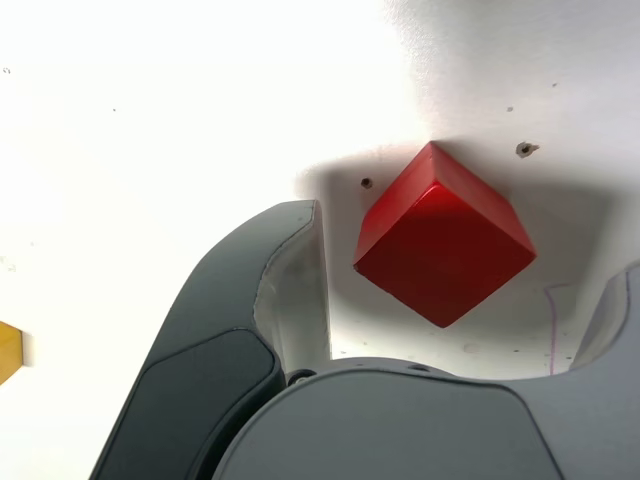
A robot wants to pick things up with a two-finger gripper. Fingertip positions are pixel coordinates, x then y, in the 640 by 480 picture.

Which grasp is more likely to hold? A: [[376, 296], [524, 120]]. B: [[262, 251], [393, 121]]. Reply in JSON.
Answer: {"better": "A", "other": "slips"}

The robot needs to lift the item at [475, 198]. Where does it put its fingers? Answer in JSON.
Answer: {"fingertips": [[354, 250], [530, 185]]}

